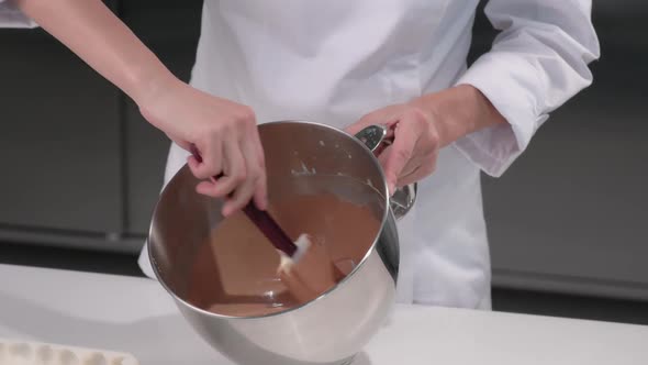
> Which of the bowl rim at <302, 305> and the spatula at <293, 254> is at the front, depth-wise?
The bowl rim
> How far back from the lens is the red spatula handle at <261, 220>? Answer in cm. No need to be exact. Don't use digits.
One hundred twenty-seven centimetres
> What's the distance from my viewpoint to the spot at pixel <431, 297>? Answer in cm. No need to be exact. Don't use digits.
One hundred sixty-two centimetres
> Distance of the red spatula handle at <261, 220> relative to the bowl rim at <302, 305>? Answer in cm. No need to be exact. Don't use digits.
Seventeen centimetres
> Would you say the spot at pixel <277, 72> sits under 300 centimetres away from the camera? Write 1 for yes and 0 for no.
1
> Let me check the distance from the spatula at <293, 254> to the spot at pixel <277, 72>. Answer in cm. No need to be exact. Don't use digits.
Thirty centimetres
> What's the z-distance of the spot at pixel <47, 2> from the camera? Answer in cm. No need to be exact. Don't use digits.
One hundred twenty-eight centimetres
